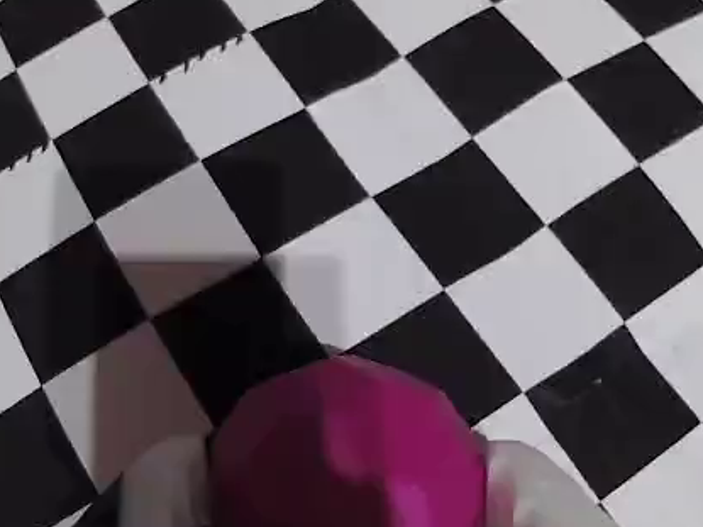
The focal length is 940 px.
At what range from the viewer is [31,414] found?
13.3 cm

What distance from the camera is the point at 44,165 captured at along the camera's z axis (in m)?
0.153

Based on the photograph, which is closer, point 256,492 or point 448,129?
point 256,492

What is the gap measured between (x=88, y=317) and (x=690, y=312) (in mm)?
95

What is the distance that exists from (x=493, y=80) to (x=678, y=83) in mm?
35

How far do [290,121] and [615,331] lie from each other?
2.51 inches

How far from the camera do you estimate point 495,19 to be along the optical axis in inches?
6.50

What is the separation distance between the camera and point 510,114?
156 mm

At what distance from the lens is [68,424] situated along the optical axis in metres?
0.133

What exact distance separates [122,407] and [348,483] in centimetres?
4.3

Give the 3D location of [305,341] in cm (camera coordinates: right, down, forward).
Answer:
(-0.7, 1.2, 13.9)

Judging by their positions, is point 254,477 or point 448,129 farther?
point 448,129

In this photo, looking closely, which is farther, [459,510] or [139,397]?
[139,397]

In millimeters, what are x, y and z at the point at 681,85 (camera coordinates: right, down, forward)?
(60, -33, 159)

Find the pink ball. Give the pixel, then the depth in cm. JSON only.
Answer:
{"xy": [348, 487], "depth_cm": 10.8}

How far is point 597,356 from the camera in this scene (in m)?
0.137

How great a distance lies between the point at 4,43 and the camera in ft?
0.544

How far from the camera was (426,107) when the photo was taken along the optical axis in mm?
157
